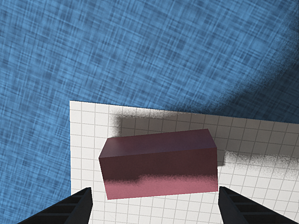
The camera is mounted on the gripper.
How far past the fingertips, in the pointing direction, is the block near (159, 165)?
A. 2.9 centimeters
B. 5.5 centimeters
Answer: A.
